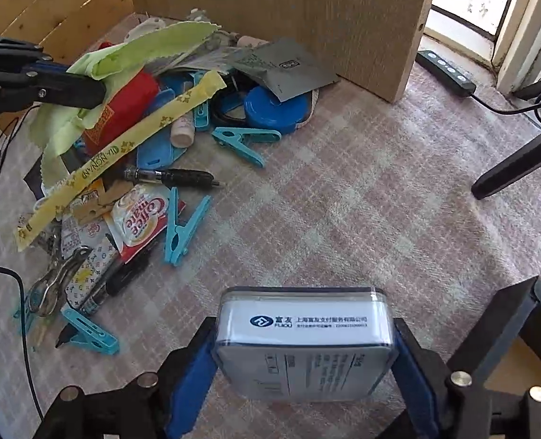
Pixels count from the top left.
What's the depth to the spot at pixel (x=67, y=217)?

9.4in

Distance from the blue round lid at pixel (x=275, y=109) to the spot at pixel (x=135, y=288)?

7.6in

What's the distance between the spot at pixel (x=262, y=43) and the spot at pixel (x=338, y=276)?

8.5in

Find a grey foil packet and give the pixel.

(x=284, y=67)

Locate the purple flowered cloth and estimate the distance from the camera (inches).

not in frame

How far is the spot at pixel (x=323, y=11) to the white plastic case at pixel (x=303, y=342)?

8.3in

